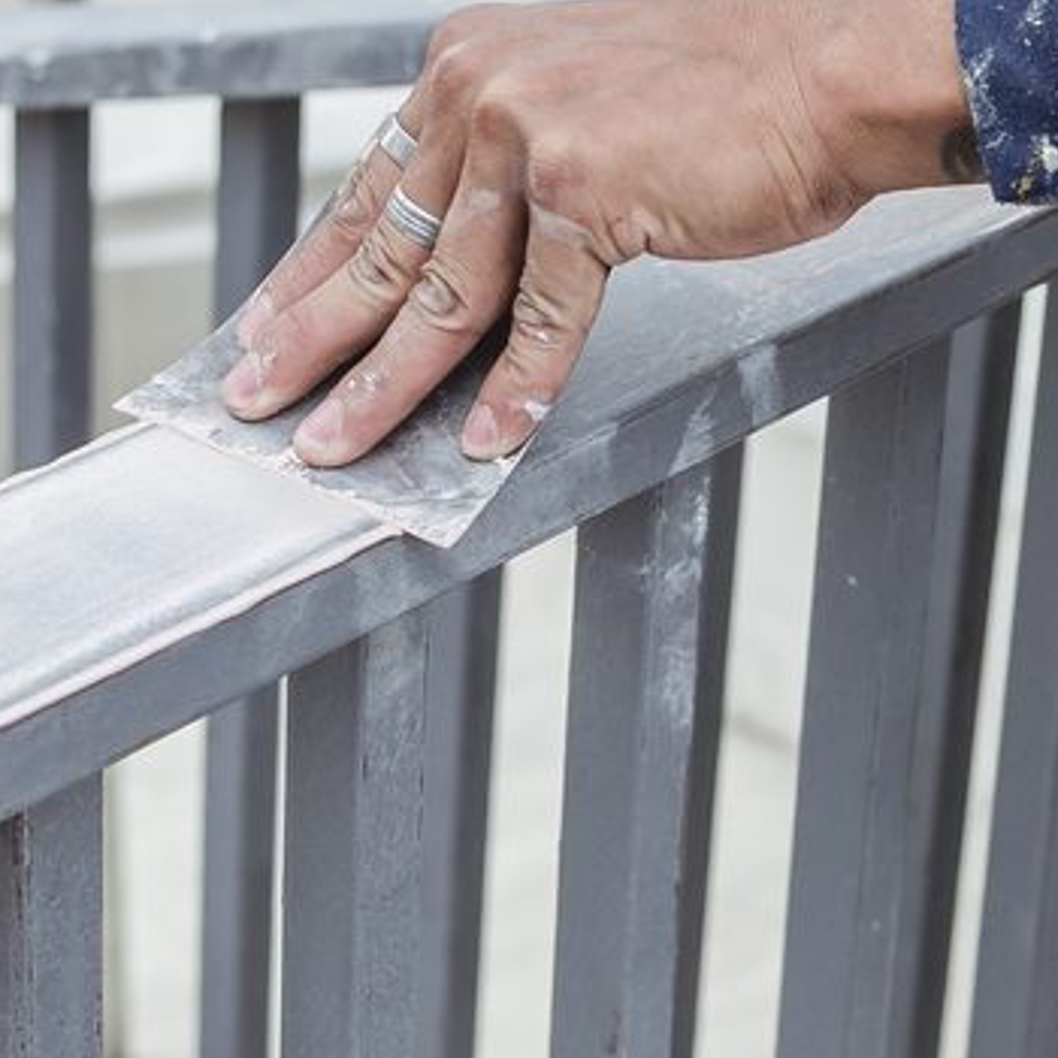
The vertical railing baluster near (52, 285) is approximately 0.1 feet in width.
From the viewpoint of this photo, the shirt cuff near (1035, 55) is 4.0 feet away.
The distance between the lens and the vertical railing baluster near (52, 285) is 5.7 feet.
